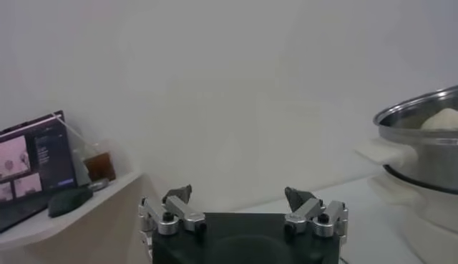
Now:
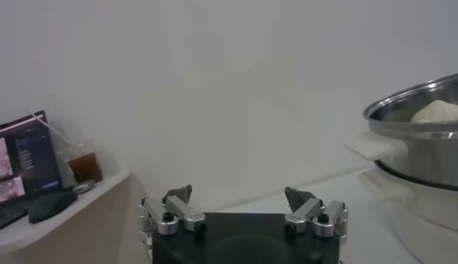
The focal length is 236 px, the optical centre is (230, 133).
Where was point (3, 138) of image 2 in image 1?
[23, 136]
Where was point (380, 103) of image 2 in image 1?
[390, 110]
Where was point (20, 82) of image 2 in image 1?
[41, 83]
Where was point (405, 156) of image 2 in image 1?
[414, 162]
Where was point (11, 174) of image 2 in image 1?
[29, 171]
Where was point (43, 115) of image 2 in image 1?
[61, 114]
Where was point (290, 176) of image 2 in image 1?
[296, 180]
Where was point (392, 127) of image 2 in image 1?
[402, 133]
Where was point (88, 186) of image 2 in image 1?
[102, 184]
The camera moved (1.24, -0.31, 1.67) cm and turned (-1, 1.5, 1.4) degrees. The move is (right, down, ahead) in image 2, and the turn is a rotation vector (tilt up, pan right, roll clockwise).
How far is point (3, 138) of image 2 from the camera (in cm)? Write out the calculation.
In image 1: (23, 136)
Lens distortion: small
With the camera's turn undone = (23, 136) rotated by (1, -1.5, -1.4) degrees = (12, 137)
Parallax in x = 12 - 3 = 9 px, too small to triangulate
Depth by eye ≈ 71.5 cm
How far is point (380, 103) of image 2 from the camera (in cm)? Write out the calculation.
In image 1: (390, 110)
Lens distortion: small
With the camera's turn undone = (390, 110) rotated by (1, -1.5, -1.4) degrees = (381, 102)
Parallax in x = 381 - 380 = 1 px, too small to triangulate
Depth by eye ≈ 41.0 cm
